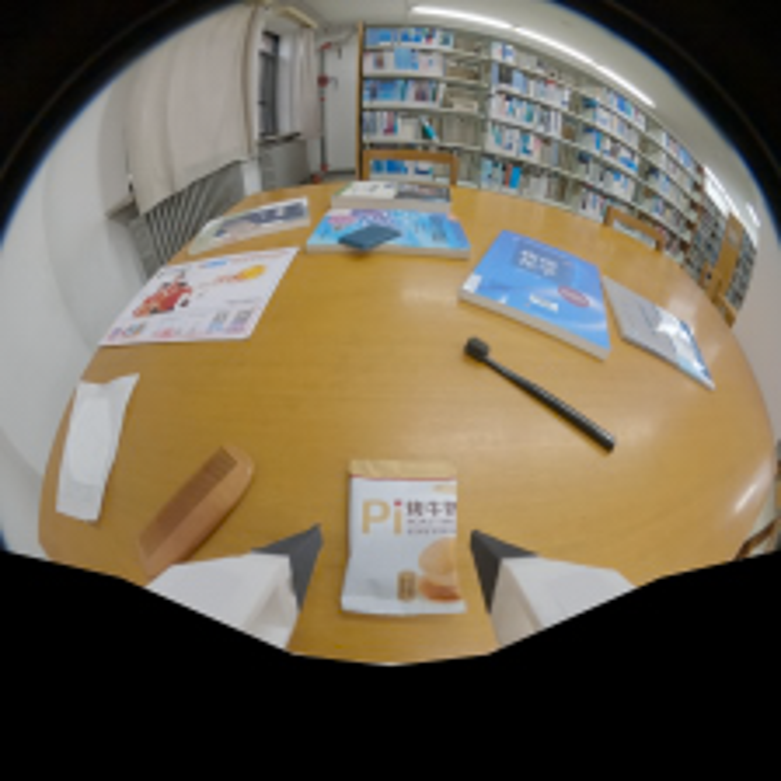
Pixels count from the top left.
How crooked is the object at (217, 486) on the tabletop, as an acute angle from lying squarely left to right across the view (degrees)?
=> 52°
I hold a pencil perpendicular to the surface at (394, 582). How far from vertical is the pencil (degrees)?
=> 7°
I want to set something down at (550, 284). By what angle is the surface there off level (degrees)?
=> 0°
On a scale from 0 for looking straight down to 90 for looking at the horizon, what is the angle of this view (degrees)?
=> 38°
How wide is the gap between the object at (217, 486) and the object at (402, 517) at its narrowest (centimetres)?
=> 7.3 centimeters
